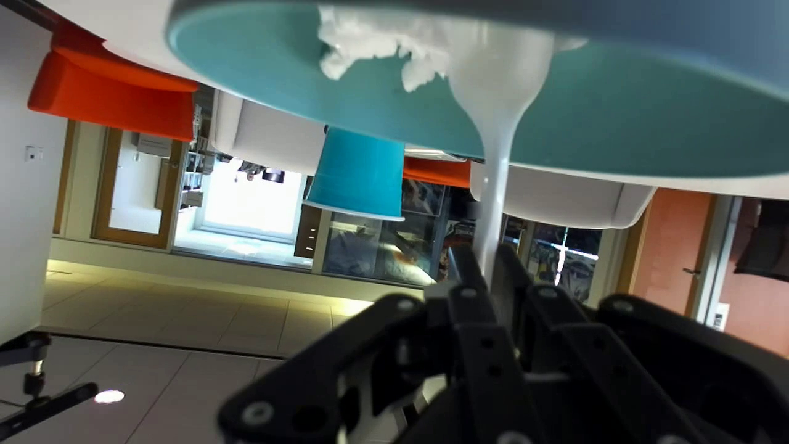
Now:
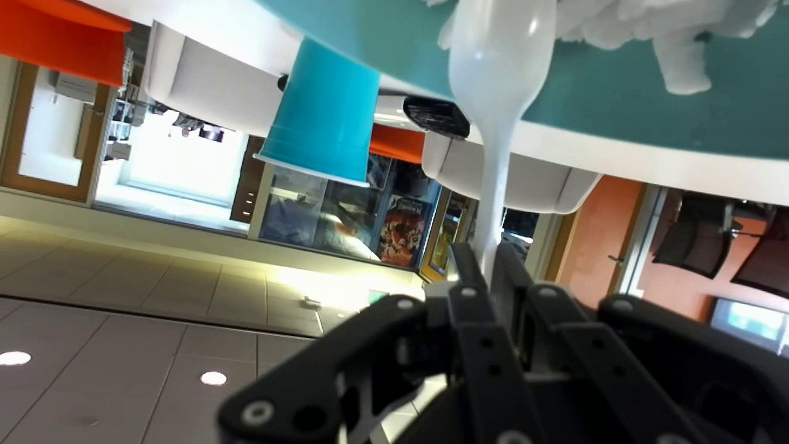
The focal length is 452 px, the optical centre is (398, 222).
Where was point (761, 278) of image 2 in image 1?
out of view
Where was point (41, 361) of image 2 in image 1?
[133, 399]
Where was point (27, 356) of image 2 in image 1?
[121, 394]
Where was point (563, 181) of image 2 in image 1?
[617, 197]
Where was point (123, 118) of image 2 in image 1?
[195, 168]
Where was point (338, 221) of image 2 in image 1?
[396, 250]
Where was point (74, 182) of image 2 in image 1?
[155, 231]
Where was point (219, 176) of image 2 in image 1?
[282, 214]
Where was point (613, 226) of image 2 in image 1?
[687, 236]
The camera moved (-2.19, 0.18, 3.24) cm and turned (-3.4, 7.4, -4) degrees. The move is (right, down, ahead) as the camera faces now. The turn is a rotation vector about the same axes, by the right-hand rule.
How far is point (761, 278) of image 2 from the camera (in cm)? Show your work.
In image 1: out of view, so can't triangulate
Estimated depth ≈ 257.4 cm
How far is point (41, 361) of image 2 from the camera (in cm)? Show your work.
In image 1: (133, 399)
Lens distortion: small
Without the rotation = (133, 399) rotated by (3.4, -7.4, 4) degrees = (42, 361)
Parallax in x = 42 - 41 = 1 px, too small to triangulate
Estimated depth ≈ 307.4 cm
